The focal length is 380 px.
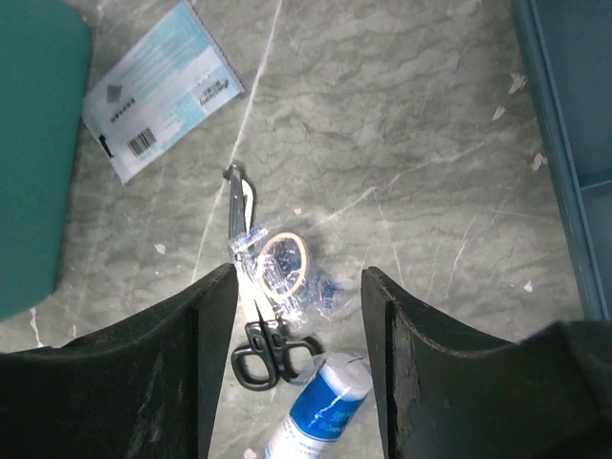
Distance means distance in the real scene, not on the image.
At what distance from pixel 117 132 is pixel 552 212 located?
0.26m

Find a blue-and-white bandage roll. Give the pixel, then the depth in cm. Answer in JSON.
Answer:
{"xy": [320, 406], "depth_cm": 21.2}

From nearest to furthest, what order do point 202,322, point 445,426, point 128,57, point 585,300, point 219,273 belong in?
point 445,426 → point 202,322 → point 219,273 → point 585,300 → point 128,57

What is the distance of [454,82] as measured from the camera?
190 millimetres

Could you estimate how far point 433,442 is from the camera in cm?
7.0

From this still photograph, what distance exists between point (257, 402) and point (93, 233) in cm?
16.2

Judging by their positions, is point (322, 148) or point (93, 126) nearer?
point (322, 148)

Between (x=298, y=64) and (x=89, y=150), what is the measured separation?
14.9 cm

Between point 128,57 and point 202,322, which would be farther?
point 128,57

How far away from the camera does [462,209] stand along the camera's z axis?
0.663 ft

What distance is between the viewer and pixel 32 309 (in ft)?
0.93

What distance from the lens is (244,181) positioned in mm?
224

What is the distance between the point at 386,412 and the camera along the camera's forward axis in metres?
0.10

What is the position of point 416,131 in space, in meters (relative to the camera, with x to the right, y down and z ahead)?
(0.055, -0.050, 0.199)

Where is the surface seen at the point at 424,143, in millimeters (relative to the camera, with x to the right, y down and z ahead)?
(59, -44, 199)

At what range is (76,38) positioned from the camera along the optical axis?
21.4 centimetres

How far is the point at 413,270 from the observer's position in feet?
0.70

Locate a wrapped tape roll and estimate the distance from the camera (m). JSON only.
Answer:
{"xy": [285, 260], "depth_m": 0.212}

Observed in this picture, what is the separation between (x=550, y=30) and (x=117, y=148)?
24.7cm

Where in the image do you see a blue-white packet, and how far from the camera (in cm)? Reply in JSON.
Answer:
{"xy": [158, 92], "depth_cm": 22.2}
